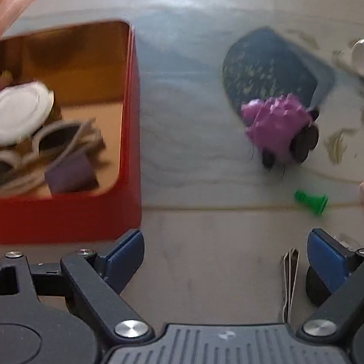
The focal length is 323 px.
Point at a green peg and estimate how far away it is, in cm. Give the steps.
Pixel: (311, 200)
Opposite edges: (294, 200), (326, 207)
Size in the image = √((326 − 294)² + (207 − 200)²) = 33 px
Actual size ≈ 2.4 cm
Distance from the camera = focal length × actual size / size in the image = 323 × 2.4 / 33 = 23.5 cm
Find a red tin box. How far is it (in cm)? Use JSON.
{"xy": [28, 215], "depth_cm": 16.6}
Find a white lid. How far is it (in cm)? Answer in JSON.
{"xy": [15, 112], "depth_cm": 22.8}
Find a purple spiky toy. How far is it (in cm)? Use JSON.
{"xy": [277, 129], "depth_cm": 22.9}
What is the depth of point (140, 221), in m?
0.22
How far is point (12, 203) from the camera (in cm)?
15.4
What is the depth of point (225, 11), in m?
0.39
